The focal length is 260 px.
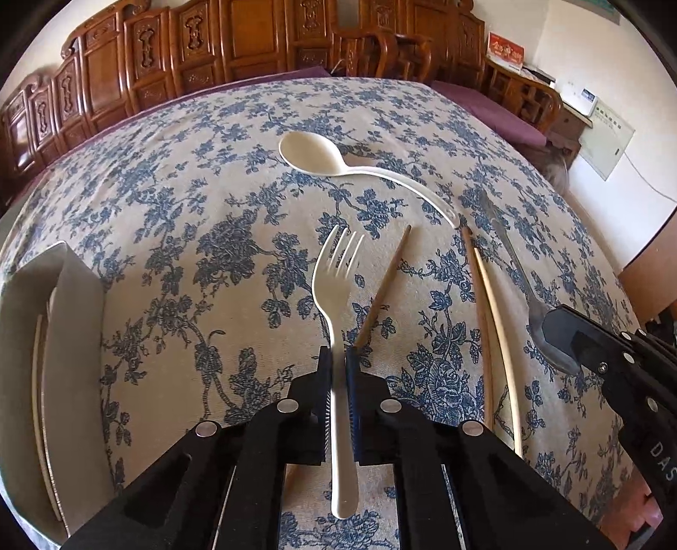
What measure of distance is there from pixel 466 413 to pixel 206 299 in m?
0.17

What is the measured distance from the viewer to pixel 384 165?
24.7cm

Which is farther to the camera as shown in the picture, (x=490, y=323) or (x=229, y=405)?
(x=490, y=323)

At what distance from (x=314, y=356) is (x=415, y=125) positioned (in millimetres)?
336

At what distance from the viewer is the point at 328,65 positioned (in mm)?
864

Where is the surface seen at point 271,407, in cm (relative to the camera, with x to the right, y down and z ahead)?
(-2.2, 4.3, 7.7)

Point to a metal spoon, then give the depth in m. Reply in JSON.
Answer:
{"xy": [537, 312], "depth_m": 0.162}

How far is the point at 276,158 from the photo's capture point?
244mm

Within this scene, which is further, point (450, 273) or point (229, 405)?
point (450, 273)

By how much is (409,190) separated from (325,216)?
85 mm

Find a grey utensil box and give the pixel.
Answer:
(48,341)

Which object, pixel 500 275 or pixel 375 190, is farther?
pixel 375 190

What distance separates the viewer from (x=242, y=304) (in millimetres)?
154

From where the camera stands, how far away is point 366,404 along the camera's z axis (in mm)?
80

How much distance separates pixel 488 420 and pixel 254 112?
17.33 inches

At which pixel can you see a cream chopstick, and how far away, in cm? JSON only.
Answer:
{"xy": [497, 323], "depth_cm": 15.3}

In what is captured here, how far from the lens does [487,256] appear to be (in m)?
0.19

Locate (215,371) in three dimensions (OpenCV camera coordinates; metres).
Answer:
(-0.069, 0.053, 0.130)

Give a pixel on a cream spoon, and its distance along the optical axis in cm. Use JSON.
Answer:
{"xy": [314, 154], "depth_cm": 22.7}

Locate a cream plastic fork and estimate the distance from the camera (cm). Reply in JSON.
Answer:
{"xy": [335, 272], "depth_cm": 15.7}

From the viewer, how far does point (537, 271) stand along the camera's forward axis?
18.6cm

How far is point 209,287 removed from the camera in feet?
0.52

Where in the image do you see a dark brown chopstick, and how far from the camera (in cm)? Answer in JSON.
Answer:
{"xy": [384, 285], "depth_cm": 16.5}
